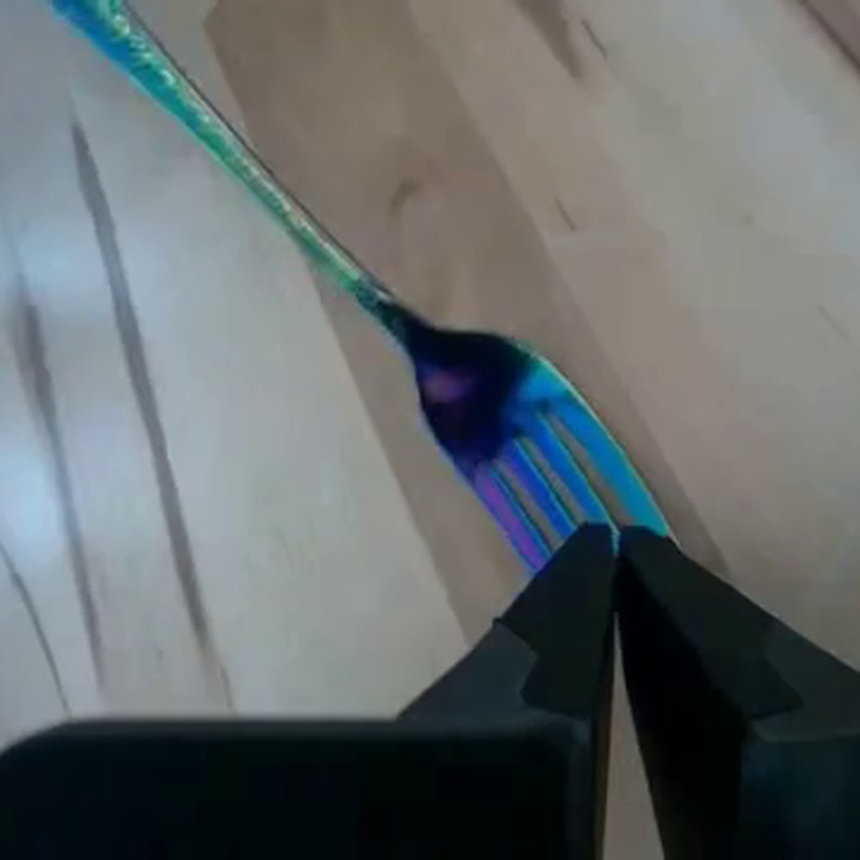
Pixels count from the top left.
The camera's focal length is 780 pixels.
**Question:** From the camera's view, does the handle at pixel (x=123, y=37) add to the count of things on the gripper's left side?
**Answer:** yes

**Question:** In a horizontally mirrored copy of this shot, the iridescent teal fork at pixel (x=526, y=440) sits on which side of the handle at pixel (x=123, y=37), left or right?
**Answer:** left

